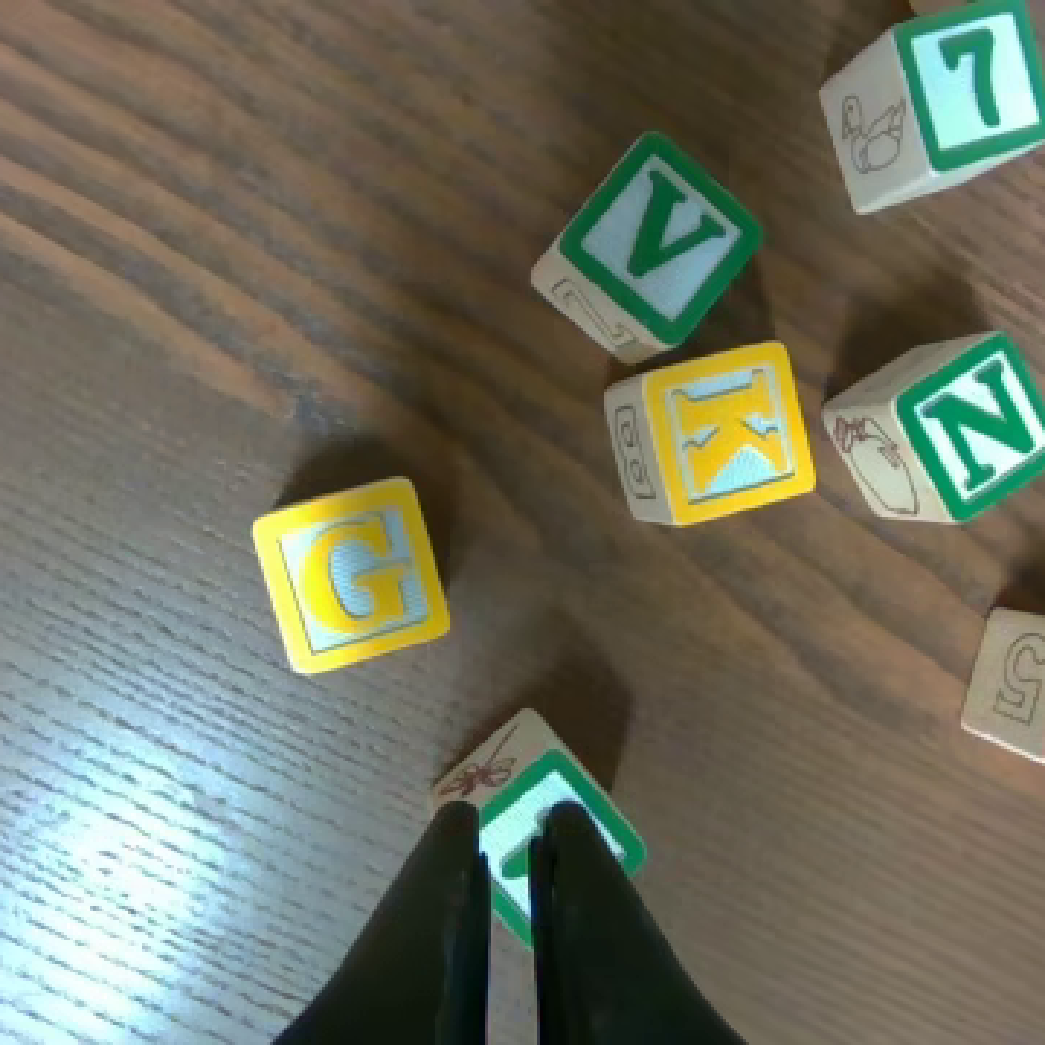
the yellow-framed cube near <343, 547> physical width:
30 mm.
